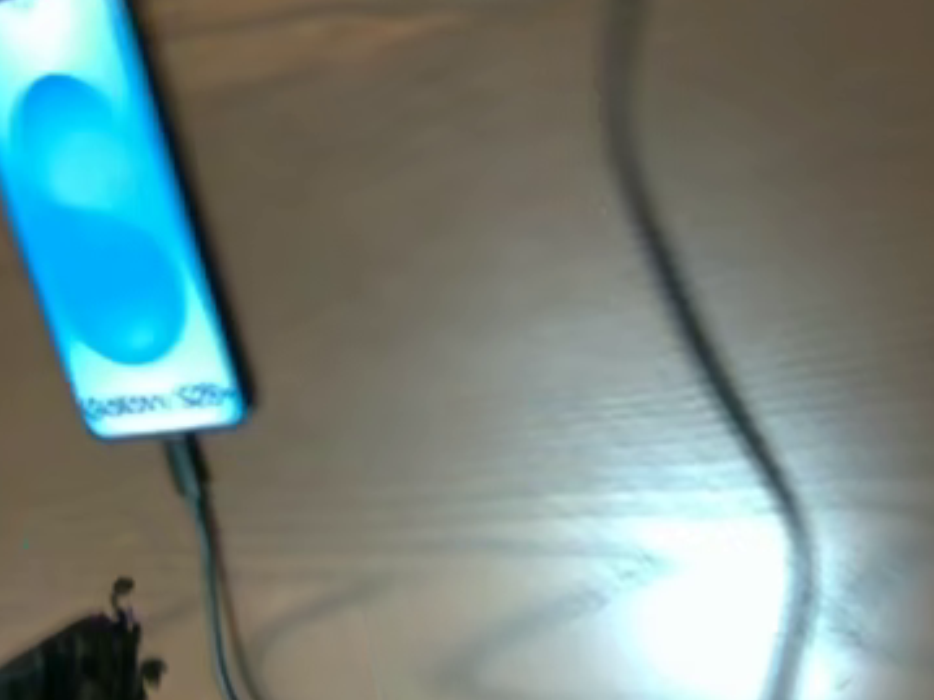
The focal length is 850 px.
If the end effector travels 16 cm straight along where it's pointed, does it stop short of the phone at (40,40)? Yes
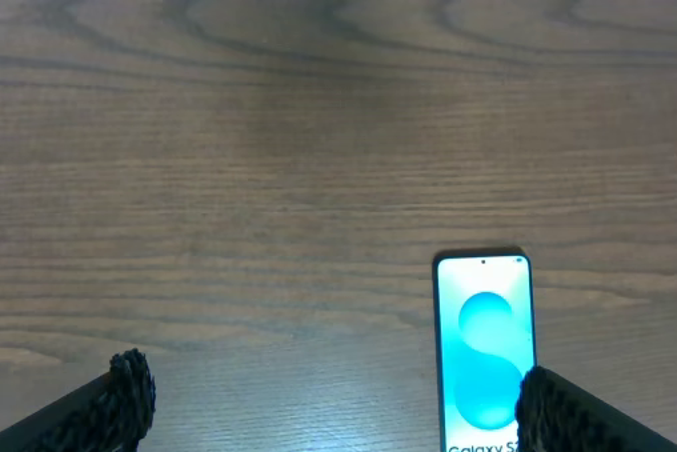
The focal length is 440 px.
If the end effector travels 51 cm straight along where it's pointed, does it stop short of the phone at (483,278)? No
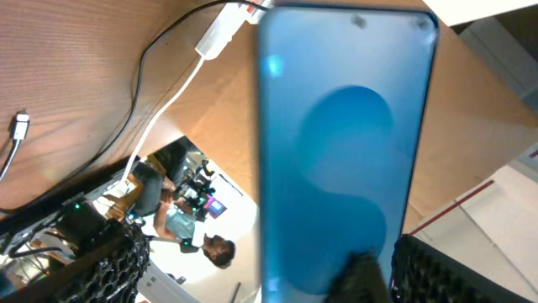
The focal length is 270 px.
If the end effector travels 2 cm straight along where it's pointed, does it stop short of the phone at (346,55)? Yes
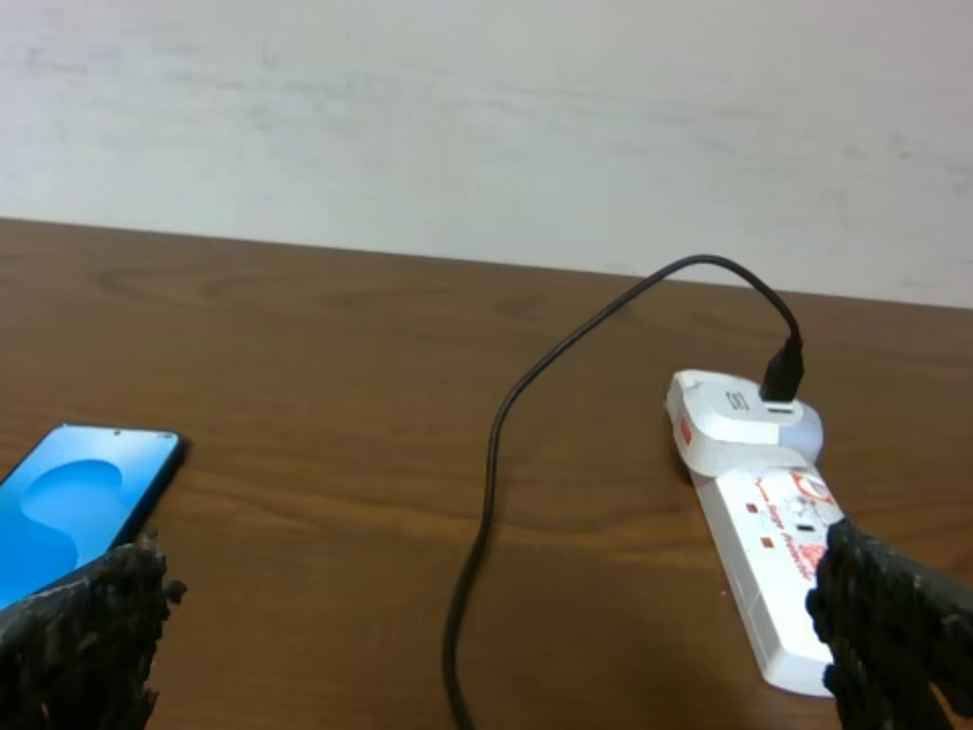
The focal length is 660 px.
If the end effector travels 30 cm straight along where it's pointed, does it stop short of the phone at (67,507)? No
